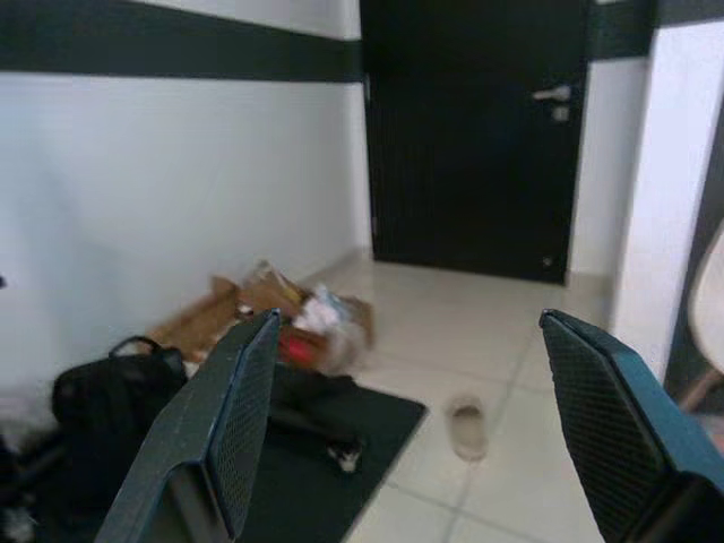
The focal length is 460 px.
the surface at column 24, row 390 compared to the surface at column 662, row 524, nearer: the surface at column 662, row 524
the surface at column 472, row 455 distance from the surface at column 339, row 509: 13.8 in
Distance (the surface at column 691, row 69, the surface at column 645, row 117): 4.3 in
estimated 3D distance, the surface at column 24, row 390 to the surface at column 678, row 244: 57.6 in
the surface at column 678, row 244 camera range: 38.6 in
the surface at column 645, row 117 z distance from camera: 37.4 in
